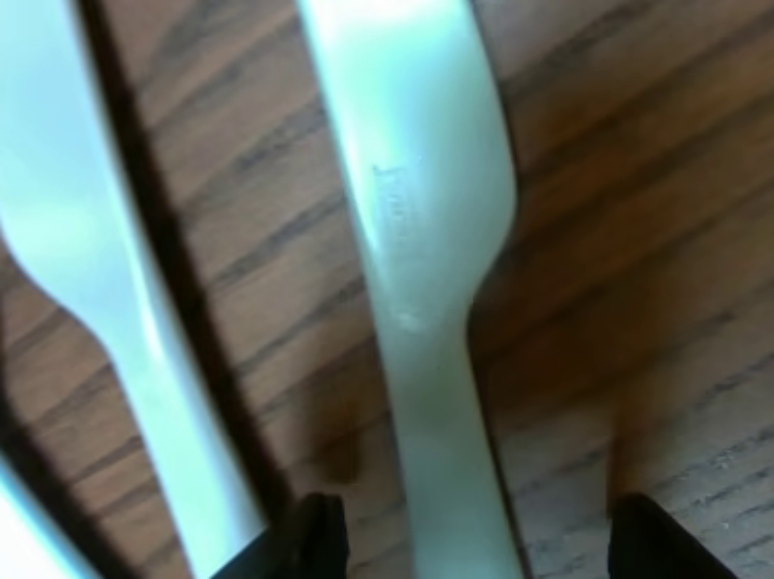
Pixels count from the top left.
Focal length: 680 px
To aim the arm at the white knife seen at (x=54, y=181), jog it 2.3 in left and 1.7 in up.
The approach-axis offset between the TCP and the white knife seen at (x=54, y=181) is 0.7 in.
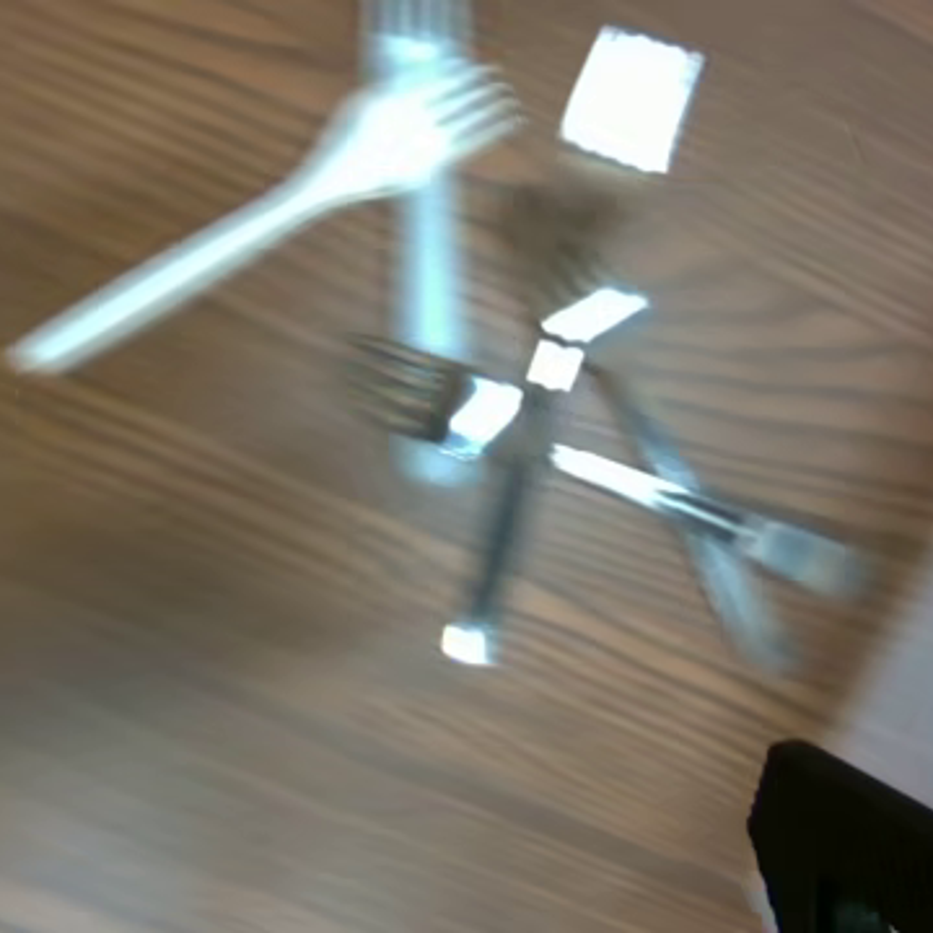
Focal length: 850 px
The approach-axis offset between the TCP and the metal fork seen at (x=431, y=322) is 7.4 in.
